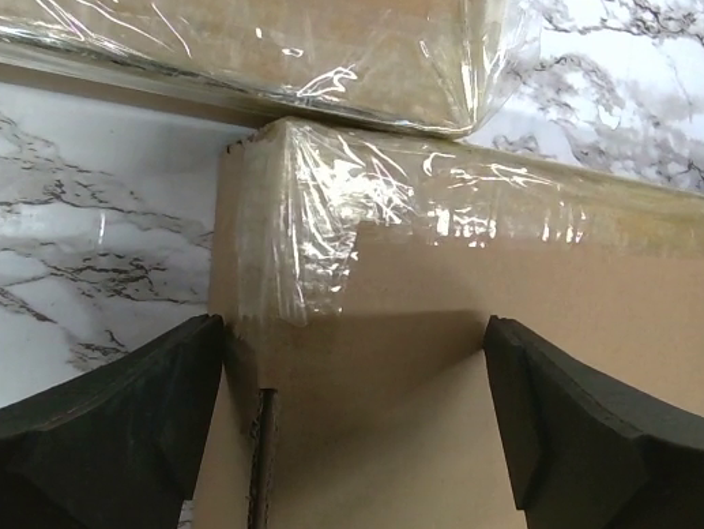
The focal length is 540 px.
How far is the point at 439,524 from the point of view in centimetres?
15.0

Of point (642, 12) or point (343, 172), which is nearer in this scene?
point (343, 172)

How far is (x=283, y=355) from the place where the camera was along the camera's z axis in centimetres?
12.4

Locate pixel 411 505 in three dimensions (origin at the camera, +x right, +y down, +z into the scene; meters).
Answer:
(0.016, 0.066, 0.145)

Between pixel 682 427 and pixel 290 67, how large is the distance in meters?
0.100

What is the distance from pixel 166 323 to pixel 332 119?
3.52 inches

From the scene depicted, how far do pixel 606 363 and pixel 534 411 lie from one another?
83 millimetres

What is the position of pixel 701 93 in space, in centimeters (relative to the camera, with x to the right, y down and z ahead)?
(18.9, -9.2, 27.6)

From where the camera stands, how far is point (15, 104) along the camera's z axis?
0.150 m

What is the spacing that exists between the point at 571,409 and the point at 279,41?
9.4 centimetres

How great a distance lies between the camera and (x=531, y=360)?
0.107 metres

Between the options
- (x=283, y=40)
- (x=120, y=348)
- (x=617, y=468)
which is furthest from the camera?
(x=120, y=348)

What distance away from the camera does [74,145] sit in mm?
157

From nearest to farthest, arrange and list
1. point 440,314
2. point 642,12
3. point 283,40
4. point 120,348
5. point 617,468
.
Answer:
point 617,468
point 283,40
point 440,314
point 120,348
point 642,12

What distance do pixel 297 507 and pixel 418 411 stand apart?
39mm

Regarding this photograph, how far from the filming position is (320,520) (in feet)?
0.436

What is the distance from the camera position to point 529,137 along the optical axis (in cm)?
22.8

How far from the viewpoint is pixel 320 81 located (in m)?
0.121

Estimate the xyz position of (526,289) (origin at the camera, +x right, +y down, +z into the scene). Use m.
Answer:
(0.051, 0.007, 0.153)

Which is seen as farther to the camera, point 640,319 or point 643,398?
point 640,319

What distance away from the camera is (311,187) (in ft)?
0.400

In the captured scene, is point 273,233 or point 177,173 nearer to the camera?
point 273,233

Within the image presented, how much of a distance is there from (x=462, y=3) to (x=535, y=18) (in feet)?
0.364
